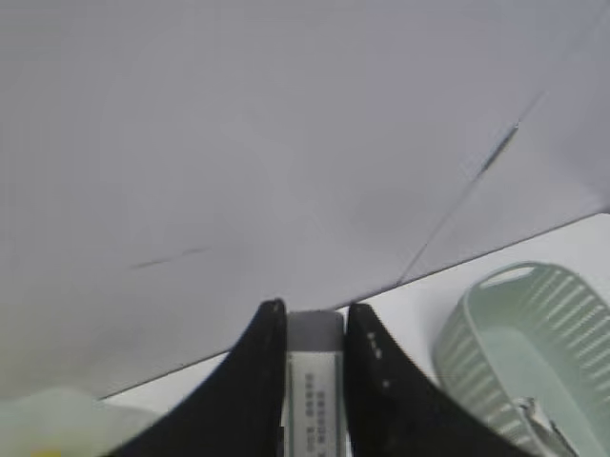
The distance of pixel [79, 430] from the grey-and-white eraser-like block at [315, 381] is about 265 mm.
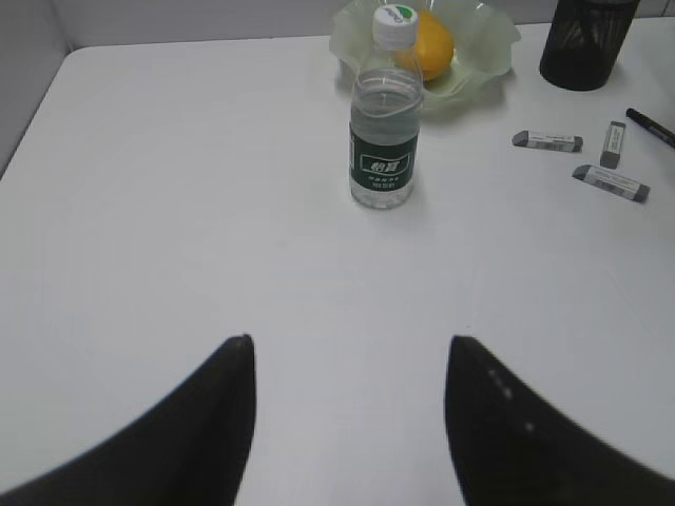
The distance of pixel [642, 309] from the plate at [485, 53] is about 341 mm.
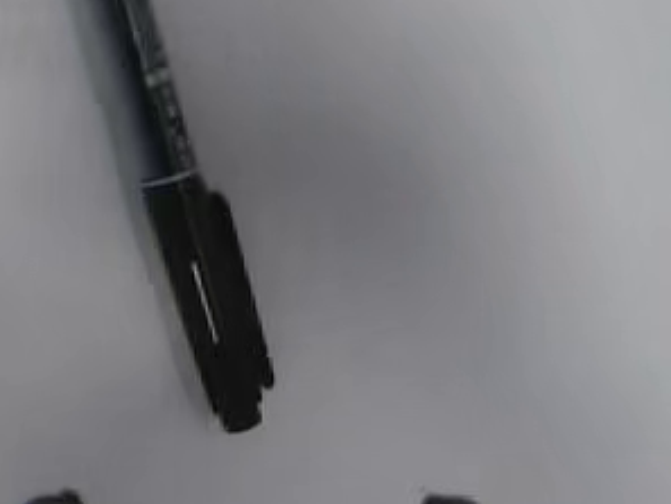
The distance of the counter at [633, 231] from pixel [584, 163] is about 18 mm.
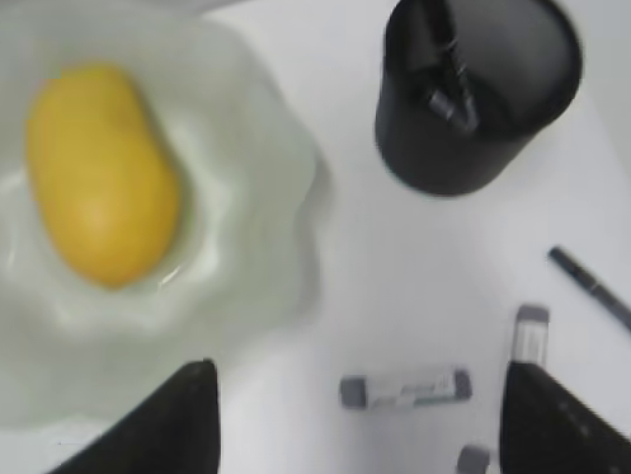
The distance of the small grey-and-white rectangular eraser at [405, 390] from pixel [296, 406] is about 56 mm.
